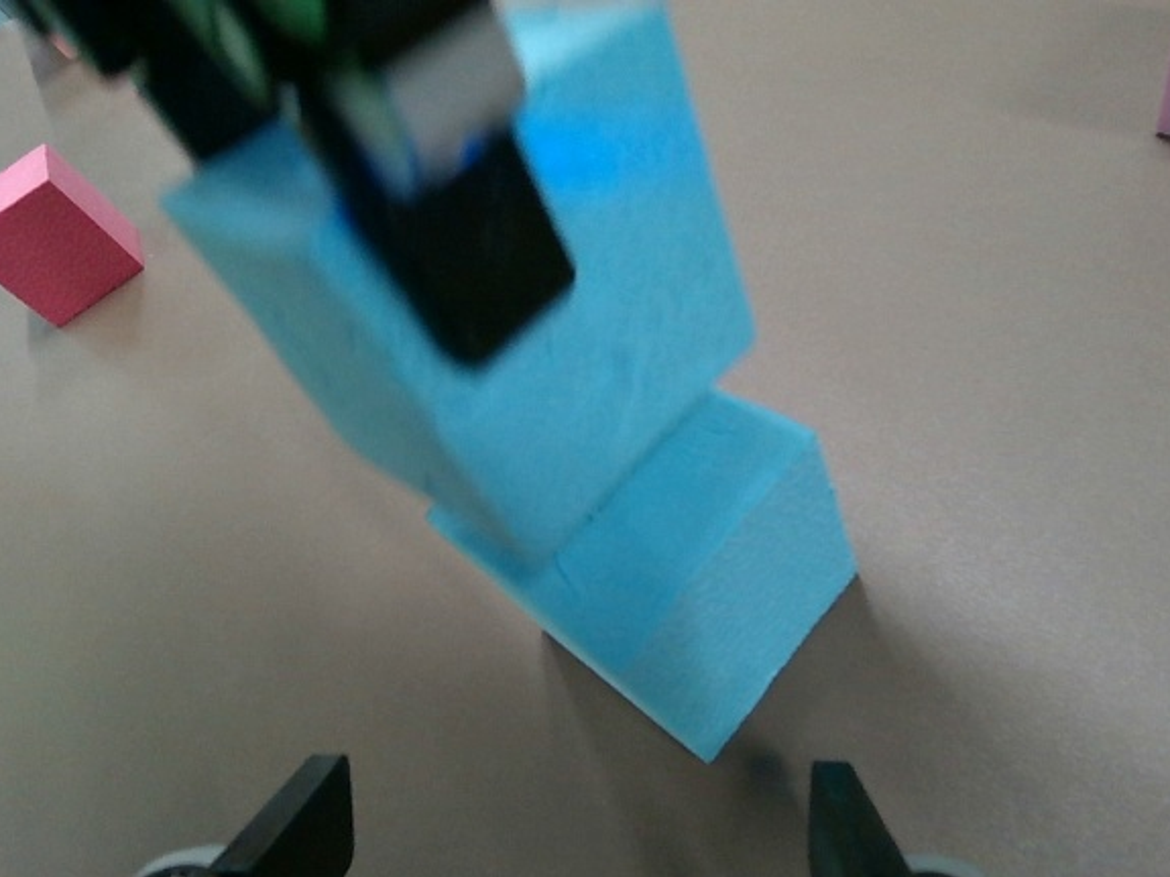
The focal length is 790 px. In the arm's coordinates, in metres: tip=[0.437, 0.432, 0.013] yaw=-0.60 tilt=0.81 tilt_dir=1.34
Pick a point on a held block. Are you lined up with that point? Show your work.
Held block: at (615, 285)
Where the gripper would land if it went straight down: (631, 806)
Offset right in the picture ≈ 0.040 m, after correcting for the viewing angle (in raw pixels, the point is left of the landing spot)
Offset up in the picture ≈ 0.044 m
Picture right, in the arm's axes = (cos(yaw), sin(yaw)) = (cos(-0.60), sin(-0.60)) = (0.825, -0.565)
Picture up, in the arm's axes = (-sin(yaw), cos(yaw)) = (0.565, 0.825)
Move = offset right × picture right + offset up × picture up = 0.040 × (0.825, -0.565) + 0.044 × (0.565, 0.825) = (0.058, 0.014) m
New position = tip + move = (0.437, 0.432) + (0.058, 0.014) = (0.495, 0.446) m
Length of the move = √(0.058² + 0.014²) = 0.060 m
Lined up (within 0.02 m)? 0.060 ≥ 0.02, so no
